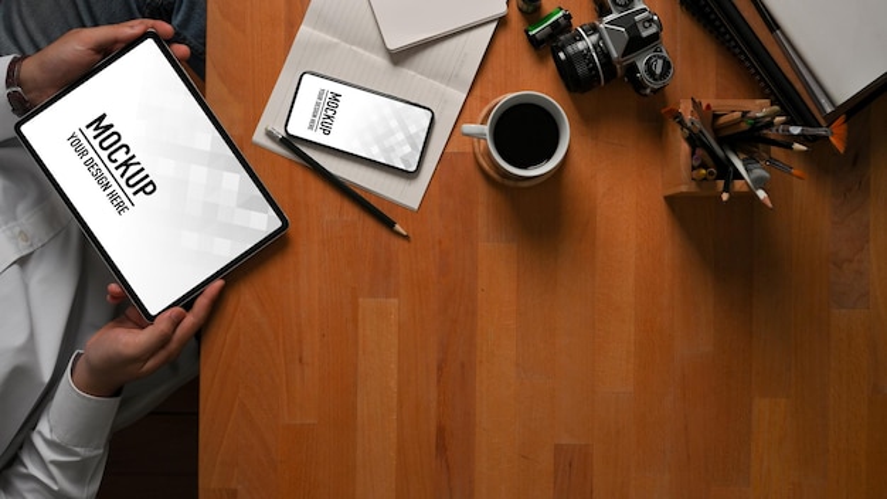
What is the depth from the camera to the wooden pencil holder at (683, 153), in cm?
64.4
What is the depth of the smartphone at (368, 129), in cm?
69.4
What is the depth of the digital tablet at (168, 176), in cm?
67.3
